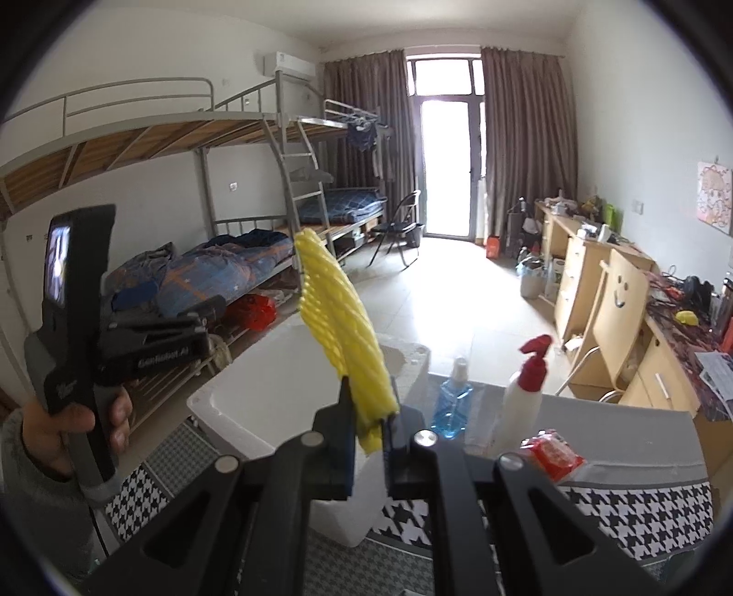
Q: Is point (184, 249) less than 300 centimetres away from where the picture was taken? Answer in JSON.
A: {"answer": true}
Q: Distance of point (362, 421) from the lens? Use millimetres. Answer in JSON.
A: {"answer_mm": 94}
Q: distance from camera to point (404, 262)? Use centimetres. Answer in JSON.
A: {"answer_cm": 291.3}
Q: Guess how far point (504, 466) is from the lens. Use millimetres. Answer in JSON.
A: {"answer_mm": 61}
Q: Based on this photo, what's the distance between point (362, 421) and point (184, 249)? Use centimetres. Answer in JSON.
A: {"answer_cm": 260.3}
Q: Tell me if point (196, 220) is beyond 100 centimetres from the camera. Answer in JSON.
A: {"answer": true}
